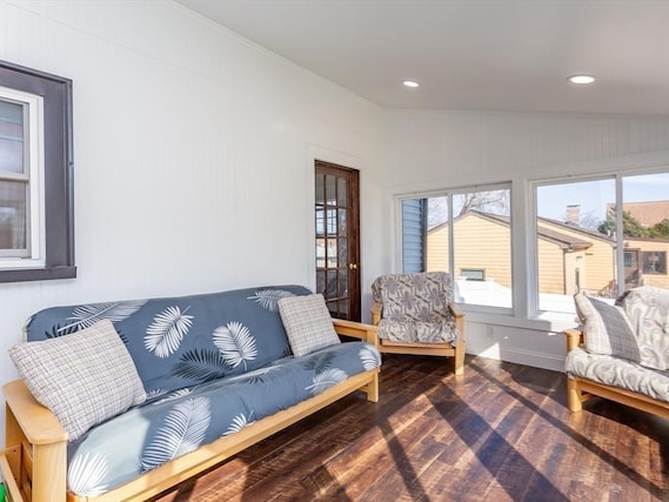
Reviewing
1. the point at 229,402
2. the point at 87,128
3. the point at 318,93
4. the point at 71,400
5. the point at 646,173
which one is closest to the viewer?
the point at 71,400

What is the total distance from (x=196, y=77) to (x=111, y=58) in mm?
599

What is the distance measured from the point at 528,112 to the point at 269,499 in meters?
3.80

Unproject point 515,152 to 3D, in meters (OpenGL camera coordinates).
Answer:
(1.84, 1.00, -3.99)

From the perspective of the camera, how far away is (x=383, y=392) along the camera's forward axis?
3.21 metres

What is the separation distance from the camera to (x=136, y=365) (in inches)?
84.7

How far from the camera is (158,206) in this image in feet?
8.99

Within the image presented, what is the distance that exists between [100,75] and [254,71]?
4.24 ft

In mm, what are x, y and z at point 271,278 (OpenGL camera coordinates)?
(-569, -243, -3559)

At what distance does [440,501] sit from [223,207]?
2.43m

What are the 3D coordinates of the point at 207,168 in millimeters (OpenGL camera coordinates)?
(-969, 628, -3036)

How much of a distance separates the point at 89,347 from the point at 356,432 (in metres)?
1.60

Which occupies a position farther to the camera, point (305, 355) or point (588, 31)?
point (305, 355)

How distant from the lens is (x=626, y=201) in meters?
3.41

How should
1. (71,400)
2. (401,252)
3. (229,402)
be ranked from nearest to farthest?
(71,400) → (229,402) → (401,252)

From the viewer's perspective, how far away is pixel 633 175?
336 cm

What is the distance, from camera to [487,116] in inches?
164

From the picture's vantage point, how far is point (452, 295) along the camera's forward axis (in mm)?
4109

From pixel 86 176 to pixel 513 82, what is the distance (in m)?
3.01

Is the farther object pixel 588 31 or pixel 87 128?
pixel 87 128

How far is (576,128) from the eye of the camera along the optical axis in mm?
3602

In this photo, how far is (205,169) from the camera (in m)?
3.02

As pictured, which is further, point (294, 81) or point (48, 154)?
point (294, 81)
